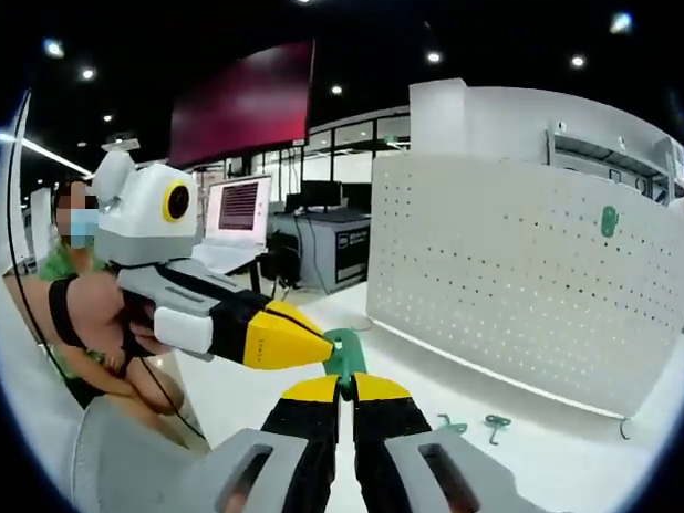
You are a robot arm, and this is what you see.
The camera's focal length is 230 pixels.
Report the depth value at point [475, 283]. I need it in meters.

0.345 meters

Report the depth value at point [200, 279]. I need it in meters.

0.135 meters

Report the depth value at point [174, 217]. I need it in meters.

0.121 meters

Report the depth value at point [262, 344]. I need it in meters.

0.105 meters

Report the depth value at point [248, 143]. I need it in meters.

0.566 meters

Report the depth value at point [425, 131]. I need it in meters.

2.355 meters

